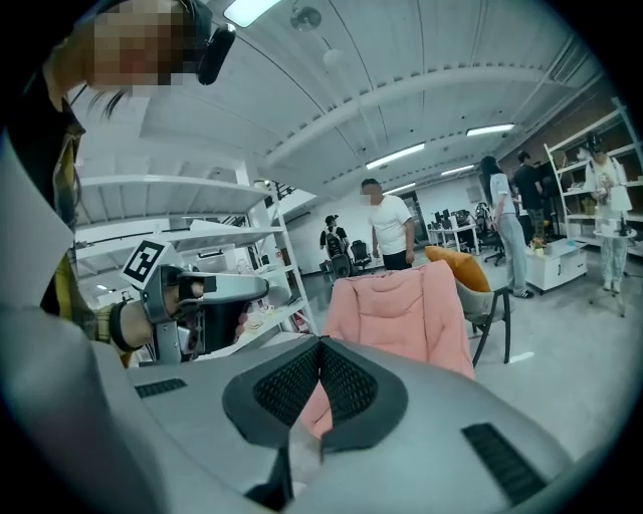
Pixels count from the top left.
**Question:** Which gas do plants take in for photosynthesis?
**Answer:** Carbon dioxide

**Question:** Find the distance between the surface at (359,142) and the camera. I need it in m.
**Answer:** Depth: 2.39 m.

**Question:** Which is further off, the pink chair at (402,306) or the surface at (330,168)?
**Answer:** The surface at (330,168) is further.

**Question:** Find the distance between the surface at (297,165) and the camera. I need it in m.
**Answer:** The surface at (297,165) sits about 2.73 m away.

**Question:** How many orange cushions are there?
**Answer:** One

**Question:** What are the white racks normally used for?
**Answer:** Storing things on shelves

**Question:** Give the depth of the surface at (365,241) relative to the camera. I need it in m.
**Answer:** The surface at (365,241) sits about 4.74 m away.

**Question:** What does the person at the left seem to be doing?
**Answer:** Operating a hand-held gripper device

